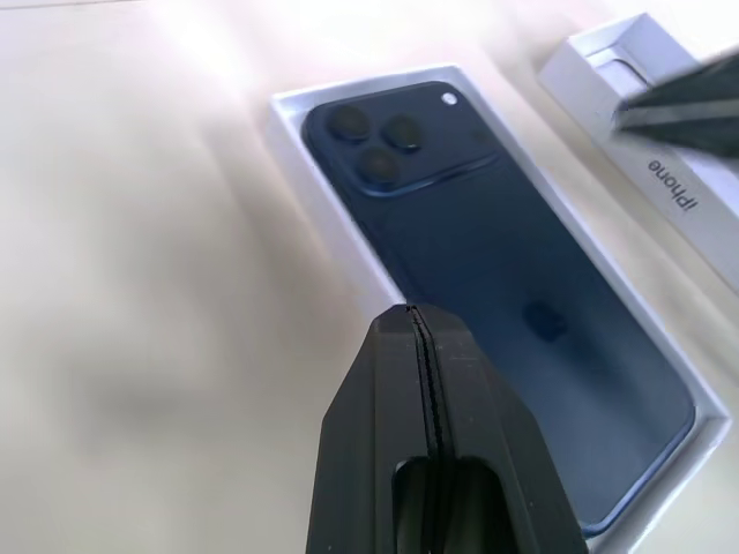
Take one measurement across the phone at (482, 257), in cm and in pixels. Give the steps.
Physical size ≈ 15.8 cm
Edge pixels: (360, 96), (649, 477)
Apparent size = √((649 - 360)² + (477 - 96)²) = 478 px
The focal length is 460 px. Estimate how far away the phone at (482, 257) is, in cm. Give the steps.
Depth = focal length · physical size / apparent size = 460 · 15.8 / 478 = 15.2 cm
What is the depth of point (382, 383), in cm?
6.7
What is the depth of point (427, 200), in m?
0.155
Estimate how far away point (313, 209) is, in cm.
15.5
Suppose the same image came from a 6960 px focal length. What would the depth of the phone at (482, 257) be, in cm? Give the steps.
Depth = focal length · physical size / apparent size = 6960 · 15.8 / 478 = 230.1 cm
